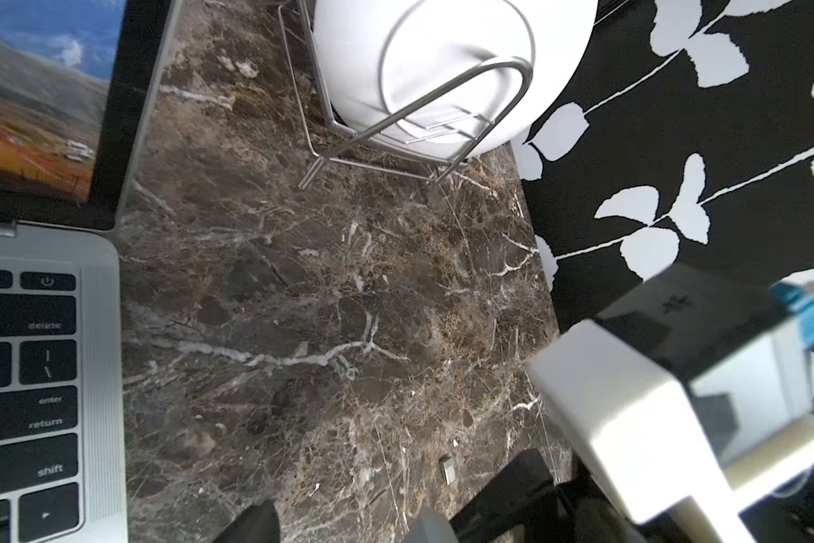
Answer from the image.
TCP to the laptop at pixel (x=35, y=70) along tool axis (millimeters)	77
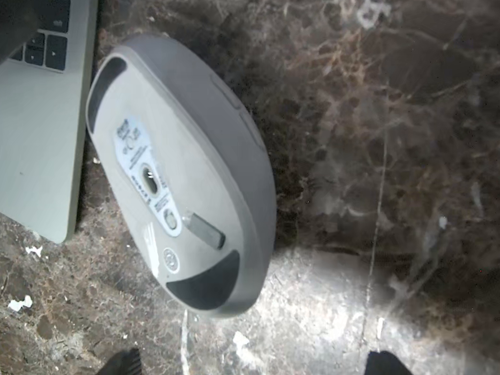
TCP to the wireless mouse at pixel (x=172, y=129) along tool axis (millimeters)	35
